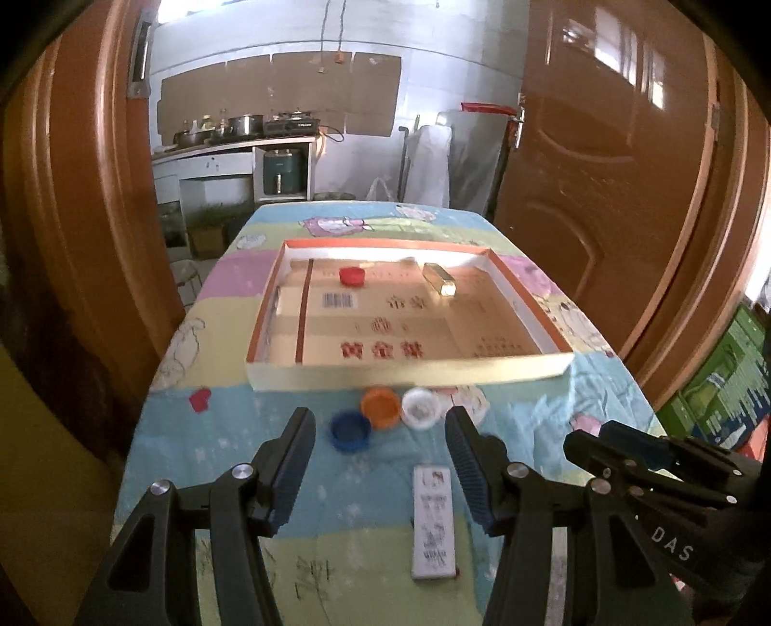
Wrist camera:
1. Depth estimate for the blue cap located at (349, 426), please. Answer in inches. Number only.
7.9
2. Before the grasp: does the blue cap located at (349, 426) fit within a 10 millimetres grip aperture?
no
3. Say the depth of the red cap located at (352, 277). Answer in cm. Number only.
33.6
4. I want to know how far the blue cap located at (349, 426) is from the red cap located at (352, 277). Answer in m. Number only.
0.189
